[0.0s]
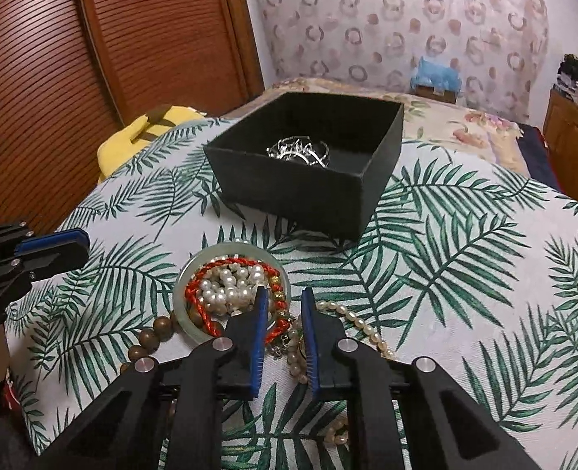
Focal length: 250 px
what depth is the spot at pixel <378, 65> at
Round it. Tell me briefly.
I'd say 1.56 m.
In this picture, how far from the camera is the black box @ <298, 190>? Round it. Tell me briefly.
Roughly 0.16 m.
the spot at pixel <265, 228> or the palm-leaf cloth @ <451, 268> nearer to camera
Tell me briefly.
The palm-leaf cloth @ <451, 268>, by the look of it.
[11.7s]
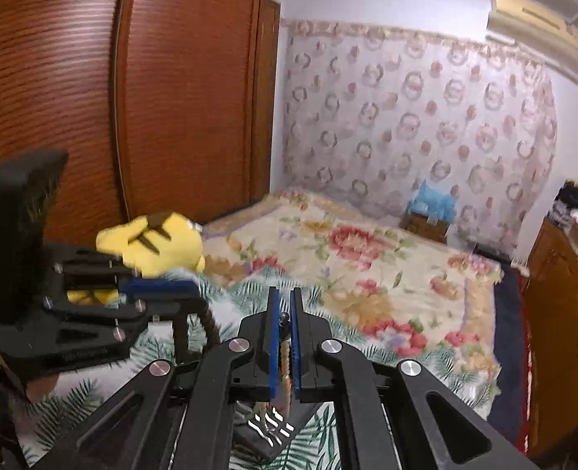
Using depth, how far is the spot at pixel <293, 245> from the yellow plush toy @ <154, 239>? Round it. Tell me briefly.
~0.59 m
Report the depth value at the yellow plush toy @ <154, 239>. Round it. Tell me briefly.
Maybe 0.70 m.
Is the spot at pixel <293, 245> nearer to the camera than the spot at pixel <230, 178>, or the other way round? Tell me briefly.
The spot at pixel <293, 245>.
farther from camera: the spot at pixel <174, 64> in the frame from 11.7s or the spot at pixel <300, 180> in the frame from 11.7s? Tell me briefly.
I think the spot at pixel <300, 180> in the frame from 11.7s.
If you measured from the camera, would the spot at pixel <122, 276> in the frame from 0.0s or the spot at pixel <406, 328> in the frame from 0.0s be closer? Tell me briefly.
The spot at pixel <406, 328> in the frame from 0.0s.
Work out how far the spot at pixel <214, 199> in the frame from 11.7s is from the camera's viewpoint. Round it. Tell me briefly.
It's about 1.23 m away.
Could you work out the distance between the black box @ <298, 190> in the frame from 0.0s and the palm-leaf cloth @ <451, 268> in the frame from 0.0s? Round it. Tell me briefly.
roughly 0.12 m
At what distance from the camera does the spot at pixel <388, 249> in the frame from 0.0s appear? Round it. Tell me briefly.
0.16 m, roughly.
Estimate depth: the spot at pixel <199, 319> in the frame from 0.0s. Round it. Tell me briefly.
Its depth is about 0.13 m.
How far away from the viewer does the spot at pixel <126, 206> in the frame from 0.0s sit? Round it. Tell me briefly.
The spot at pixel <126, 206> in the frame from 0.0s sits about 0.26 m away.
